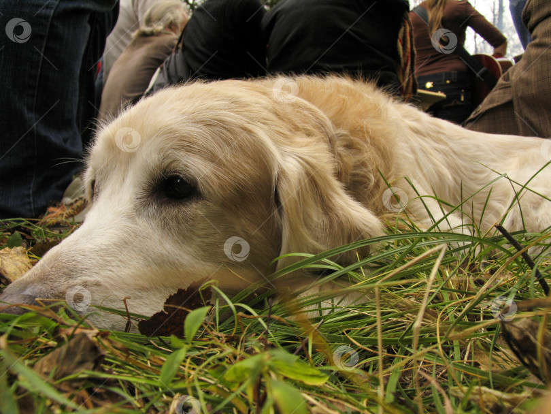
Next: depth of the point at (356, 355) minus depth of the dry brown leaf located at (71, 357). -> The point at (356, 355) is farther by 0.075 m.
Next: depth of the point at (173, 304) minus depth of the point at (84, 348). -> The point at (173, 304) is farther by 0.117 m.
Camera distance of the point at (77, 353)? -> Roughly 0.379 m from the viewpoint.
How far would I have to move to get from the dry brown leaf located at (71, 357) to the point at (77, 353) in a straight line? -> 0.006 m
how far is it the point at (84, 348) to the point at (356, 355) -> I'd say 0.227 m.
